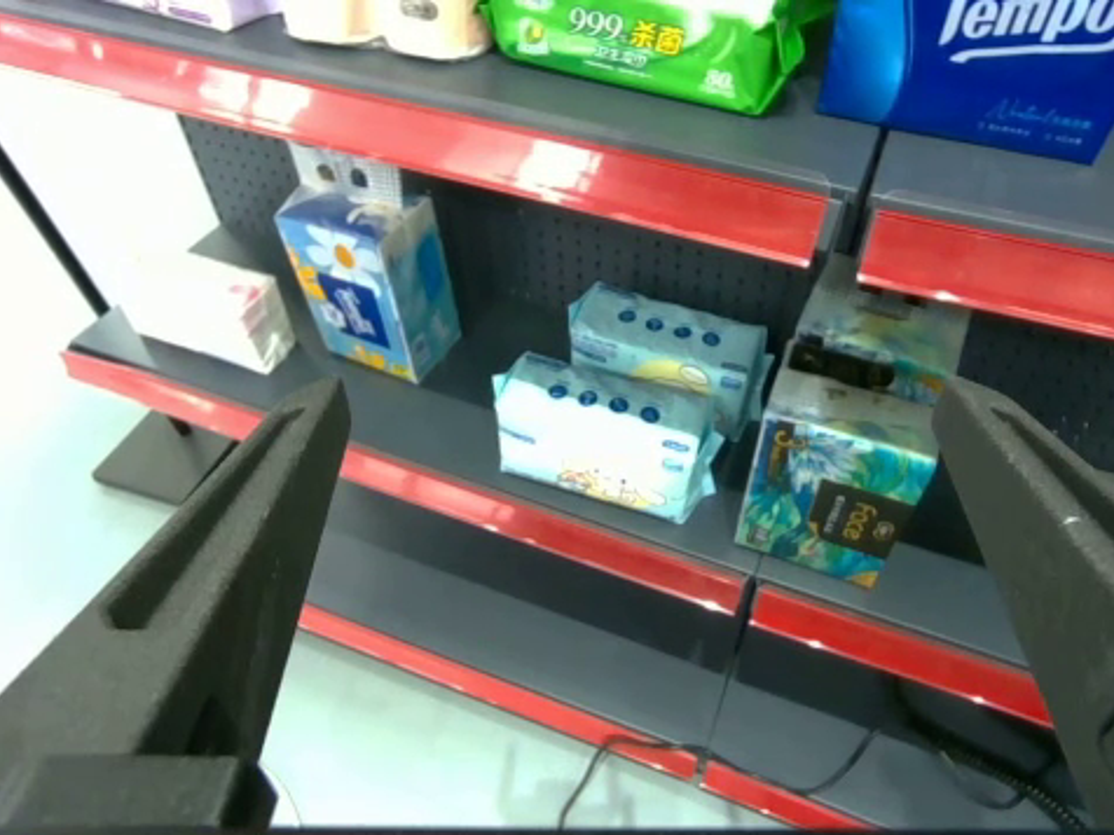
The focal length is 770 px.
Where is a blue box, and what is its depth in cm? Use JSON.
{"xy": [363, 246], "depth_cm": 72.9}
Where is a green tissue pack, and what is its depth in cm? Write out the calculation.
Location: (700, 50)
Edges: (511, 57), (801, 57)
Size in the image = 801 - 511 = 290 px
True size: about 18.3 cm
Depth = focal length * true size / size in the image = 770 * 18.3 / 290 = 48.6 cm
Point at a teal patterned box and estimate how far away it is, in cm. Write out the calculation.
Location: (848, 447)
Edges: (760, 438), (919, 494)
Size in the image = sqrt((919 - 760)^2 + (494 - 438)^2) = 169 px
True size: about 12.6 cm
Depth = focal length * true size / size in the image = 770 * 12.6 / 169 = 57.4 cm
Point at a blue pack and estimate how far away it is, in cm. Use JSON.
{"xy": [1007, 73], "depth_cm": 40.8}
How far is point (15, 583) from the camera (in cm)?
127.8
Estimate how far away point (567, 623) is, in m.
1.051
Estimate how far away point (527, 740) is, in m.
1.063
